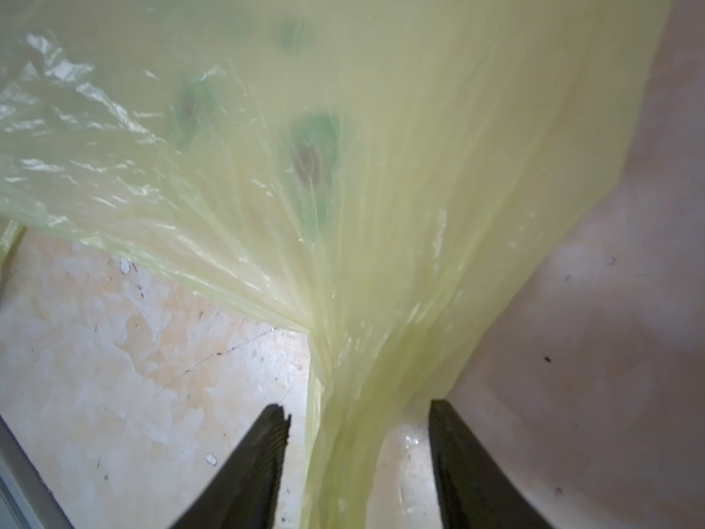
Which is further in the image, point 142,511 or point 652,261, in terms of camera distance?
point 142,511

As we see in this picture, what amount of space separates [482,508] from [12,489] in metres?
0.319

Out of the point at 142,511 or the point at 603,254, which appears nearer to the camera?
the point at 603,254

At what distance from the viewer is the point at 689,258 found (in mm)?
102

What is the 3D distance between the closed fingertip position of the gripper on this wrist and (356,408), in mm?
25

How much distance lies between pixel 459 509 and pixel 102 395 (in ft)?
0.720

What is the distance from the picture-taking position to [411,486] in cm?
12.5

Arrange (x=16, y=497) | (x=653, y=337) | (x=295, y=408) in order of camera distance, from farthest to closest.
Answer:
(x=16, y=497), (x=295, y=408), (x=653, y=337)

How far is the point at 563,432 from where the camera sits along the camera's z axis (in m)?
0.112

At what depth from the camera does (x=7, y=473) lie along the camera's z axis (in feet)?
0.696

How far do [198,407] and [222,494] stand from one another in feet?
0.400

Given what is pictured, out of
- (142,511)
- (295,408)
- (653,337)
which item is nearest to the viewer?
(653,337)

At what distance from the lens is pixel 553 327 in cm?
11.5

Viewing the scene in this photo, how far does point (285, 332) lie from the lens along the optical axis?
147mm

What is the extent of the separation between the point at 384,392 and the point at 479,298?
0.054 meters

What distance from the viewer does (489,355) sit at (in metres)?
0.122

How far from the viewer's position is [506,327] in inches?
4.72

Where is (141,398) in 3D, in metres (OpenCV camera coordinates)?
(-0.127, 0.075, 0.179)

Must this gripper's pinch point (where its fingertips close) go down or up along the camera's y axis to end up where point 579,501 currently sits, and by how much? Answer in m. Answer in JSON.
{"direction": "down", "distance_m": 0.031}

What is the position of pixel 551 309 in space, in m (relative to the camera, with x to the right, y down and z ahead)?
(0.078, 0.016, 0.115)

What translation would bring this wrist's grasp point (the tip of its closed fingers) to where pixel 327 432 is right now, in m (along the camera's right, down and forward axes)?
(-0.011, 0.014, 0.025)

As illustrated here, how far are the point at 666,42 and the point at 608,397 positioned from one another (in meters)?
0.122

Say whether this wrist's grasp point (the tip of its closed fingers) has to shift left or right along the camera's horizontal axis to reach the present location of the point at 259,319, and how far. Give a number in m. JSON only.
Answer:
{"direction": "left", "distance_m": 0.049}

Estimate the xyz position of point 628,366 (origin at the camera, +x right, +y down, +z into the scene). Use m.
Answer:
(0.100, 0.034, 0.106)

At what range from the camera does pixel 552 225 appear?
116 millimetres

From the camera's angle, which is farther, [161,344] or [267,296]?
[161,344]
